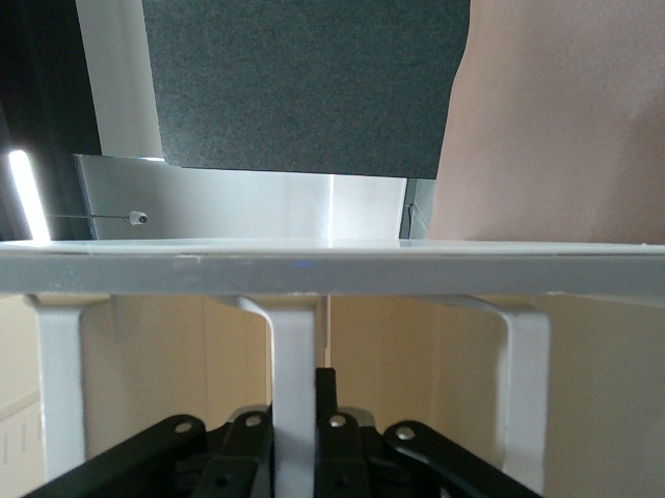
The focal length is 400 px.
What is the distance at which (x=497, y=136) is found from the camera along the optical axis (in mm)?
367

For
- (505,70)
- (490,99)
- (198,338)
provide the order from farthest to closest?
(490,99) → (505,70) → (198,338)

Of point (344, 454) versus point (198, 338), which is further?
point (198, 338)

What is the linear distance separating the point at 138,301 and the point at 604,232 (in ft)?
0.77

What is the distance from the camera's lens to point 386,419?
0.883 feet

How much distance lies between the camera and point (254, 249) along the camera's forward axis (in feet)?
0.36

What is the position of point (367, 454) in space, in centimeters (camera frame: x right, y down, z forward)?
(0.9, 5.5, 10.9)

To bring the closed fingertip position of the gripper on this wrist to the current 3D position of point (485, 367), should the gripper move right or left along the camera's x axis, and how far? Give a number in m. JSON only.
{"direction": "right", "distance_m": 0.062}

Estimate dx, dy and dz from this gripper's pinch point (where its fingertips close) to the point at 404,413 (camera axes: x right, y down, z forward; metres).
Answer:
(0.053, 0.037, 0.084)

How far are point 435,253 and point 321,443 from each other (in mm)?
59

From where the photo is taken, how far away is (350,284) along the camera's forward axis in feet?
0.35

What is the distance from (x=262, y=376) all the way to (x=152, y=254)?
0.18 meters

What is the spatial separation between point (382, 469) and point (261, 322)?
0.536 feet

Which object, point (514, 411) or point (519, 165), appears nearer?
point (514, 411)

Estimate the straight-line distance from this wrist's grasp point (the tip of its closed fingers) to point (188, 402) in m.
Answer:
0.05

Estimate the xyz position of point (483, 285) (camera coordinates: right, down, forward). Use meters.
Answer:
(0.039, 0.009, 0.107)

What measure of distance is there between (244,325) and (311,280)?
0.15 meters

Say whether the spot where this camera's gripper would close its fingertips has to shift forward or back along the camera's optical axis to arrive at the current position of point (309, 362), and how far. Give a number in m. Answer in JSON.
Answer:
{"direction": "back", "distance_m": 0.052}

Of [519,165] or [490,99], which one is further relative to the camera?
[490,99]

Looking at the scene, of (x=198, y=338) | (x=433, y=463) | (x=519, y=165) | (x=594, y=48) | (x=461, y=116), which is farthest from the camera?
(x=461, y=116)

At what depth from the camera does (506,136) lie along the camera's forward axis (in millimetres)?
347

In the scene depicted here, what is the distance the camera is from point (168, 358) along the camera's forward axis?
160 mm

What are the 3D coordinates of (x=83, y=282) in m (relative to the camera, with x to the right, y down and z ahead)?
(-0.067, 0.008, 0.106)

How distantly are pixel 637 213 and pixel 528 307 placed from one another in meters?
0.13

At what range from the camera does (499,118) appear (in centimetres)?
36.3

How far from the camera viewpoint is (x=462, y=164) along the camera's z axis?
45.6 cm

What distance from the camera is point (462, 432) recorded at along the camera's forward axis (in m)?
0.16
